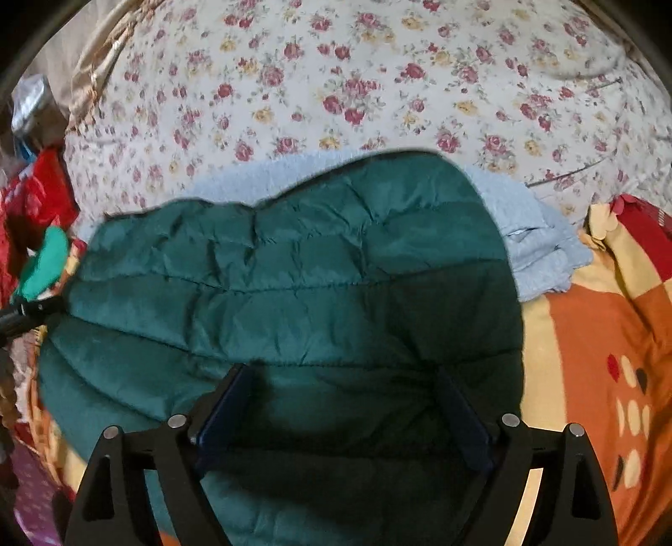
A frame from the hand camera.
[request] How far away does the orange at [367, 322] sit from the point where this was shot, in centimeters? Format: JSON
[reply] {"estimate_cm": null}
[request] Find the depth of point [269, 338]. I need it in centimeters. Format: JSON
[reply] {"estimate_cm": 11.9}
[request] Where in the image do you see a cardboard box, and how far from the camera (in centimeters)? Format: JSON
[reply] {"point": null, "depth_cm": null}
[request] Can you tell how far point [343, 433] is from the camera, in centimeters? Format: JSON
[reply] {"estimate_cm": 9.3}
[request] How far do you reckon point [445, 141] is from the floral bedsheet at [378, 84], in centimeters? Format: JSON
[reply] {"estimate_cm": 10.8}
